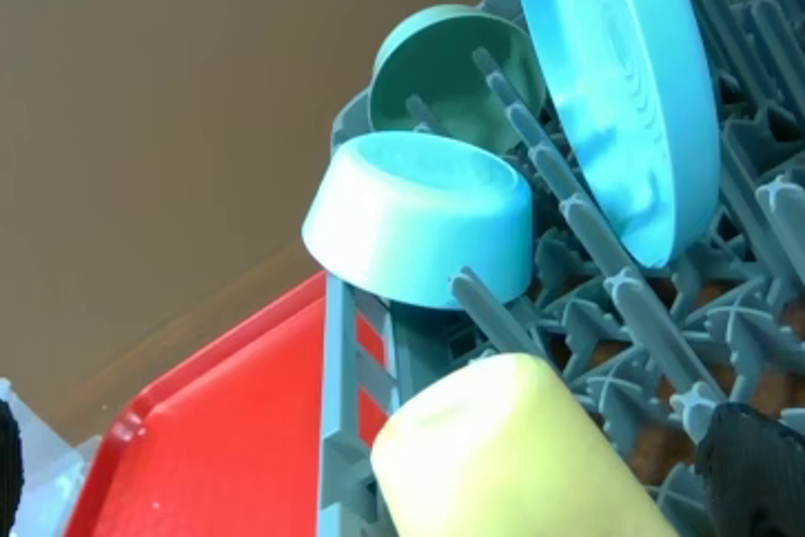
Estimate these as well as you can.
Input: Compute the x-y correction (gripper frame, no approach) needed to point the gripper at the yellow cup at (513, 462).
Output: right 3.8 centimeters and down 6.9 centimeters
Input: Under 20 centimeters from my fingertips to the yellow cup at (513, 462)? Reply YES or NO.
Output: YES
